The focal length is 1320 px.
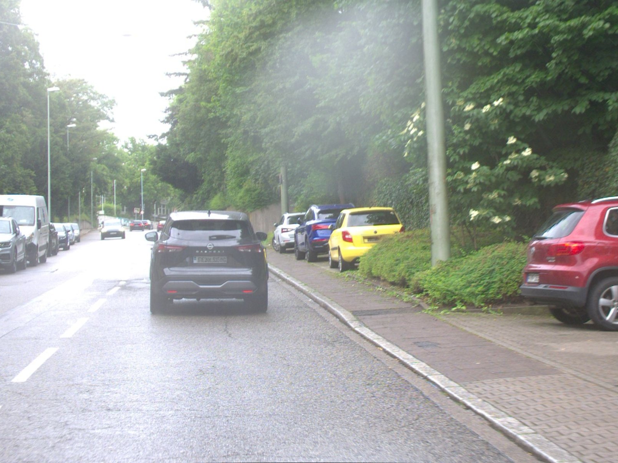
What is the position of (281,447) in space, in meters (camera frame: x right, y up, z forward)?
(-0.19, -1.46, 8.99)

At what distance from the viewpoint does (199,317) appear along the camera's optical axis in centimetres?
2007

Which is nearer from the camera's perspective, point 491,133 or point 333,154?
point 491,133

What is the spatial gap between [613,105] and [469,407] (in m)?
10.6

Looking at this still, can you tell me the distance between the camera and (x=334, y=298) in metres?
23.4

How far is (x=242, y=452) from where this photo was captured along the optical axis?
8799 mm

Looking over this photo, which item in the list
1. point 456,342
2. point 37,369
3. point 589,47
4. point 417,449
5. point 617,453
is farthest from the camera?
point 589,47

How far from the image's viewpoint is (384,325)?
1818 cm

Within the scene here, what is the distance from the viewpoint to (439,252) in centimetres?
2440

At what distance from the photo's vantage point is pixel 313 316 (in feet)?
67.3

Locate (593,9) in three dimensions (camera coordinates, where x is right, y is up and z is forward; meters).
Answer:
(4.58, 3.57, 21.38)

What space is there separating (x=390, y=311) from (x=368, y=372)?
6.98m

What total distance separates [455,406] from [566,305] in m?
5.64

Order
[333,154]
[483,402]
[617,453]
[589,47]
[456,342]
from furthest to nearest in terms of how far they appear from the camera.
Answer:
1. [333,154]
2. [589,47]
3. [456,342]
4. [483,402]
5. [617,453]

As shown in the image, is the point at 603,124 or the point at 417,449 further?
the point at 603,124

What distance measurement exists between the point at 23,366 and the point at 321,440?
514 cm

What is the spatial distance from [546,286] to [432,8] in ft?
22.8

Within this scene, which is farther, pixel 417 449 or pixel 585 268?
pixel 585 268

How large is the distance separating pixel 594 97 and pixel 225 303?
21.8 ft

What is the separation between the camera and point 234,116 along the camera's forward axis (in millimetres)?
76158

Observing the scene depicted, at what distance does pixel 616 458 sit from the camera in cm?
824

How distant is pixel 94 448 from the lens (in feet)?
29.5

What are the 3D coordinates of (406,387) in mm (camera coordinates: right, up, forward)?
(892, -1426, 12163)
